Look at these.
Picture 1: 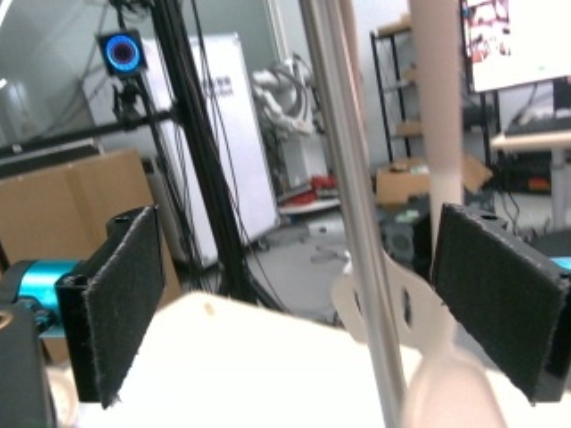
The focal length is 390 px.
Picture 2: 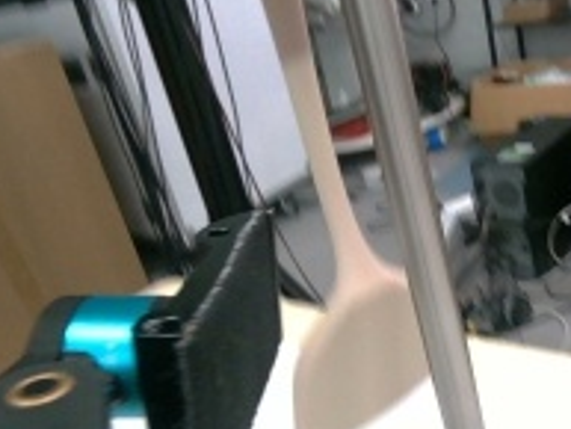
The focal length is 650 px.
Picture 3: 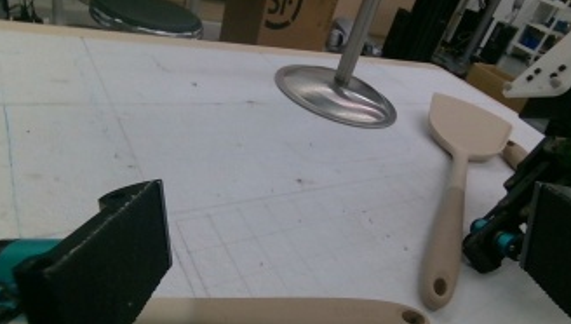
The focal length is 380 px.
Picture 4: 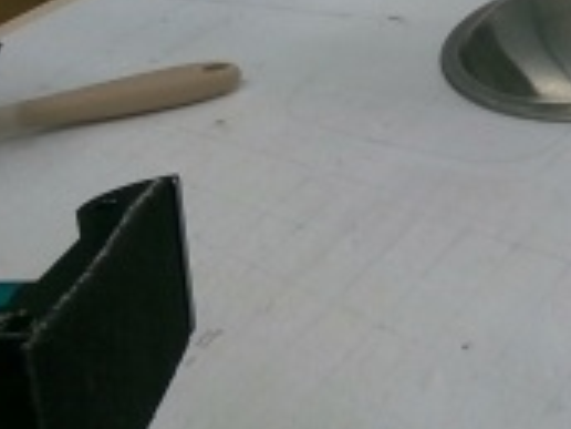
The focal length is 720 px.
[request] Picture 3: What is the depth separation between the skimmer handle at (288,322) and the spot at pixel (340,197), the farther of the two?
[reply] 0.1 metres
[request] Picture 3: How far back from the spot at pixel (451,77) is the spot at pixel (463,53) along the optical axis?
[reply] 2.7 metres
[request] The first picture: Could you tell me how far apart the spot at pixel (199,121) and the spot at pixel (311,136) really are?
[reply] 1.6 metres
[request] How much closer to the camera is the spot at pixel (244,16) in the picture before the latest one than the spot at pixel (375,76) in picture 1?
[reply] 1.3 metres
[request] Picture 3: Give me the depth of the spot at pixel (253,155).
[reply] 0.3 metres
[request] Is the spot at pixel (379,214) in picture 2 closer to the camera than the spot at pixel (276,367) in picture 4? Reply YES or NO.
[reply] NO
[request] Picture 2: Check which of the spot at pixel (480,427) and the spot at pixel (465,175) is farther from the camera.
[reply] the spot at pixel (465,175)
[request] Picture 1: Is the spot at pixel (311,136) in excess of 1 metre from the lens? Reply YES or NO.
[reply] YES
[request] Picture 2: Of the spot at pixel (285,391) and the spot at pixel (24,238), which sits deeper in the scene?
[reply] the spot at pixel (24,238)
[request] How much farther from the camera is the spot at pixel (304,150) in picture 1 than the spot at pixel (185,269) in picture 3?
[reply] 2.8 metres
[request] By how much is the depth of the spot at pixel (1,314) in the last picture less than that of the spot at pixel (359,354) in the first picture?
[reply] 0.4 metres
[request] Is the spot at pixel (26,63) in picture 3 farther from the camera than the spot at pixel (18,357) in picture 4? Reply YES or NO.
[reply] YES
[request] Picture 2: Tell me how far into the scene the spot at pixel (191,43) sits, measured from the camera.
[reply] 1.5 metres
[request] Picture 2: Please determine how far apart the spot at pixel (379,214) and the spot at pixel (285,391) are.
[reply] 2.0 metres
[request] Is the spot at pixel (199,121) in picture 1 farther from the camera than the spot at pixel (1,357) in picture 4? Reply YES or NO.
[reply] YES
